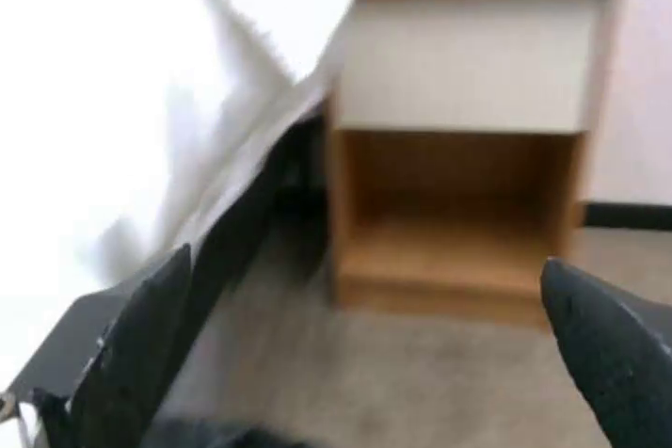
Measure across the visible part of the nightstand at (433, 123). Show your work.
Actual size ≈ 39.2 cm
Endpoints: (329, 106), (586, 149)
Size in the image = √((586 - 329)² + (149 - 106)²) = 261 px
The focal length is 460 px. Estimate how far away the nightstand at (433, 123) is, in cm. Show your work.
Depth = focal length · actual size / size in the image = 460 · 39.2 / 261 = 69.1 cm
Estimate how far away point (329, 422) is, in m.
0.700
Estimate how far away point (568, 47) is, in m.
0.629
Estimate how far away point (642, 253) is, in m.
0.959
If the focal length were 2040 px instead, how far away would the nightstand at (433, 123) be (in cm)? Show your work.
Depth = focal length · actual size / size in the image = 2040 · 39.2 / 261 = 306.4 cm
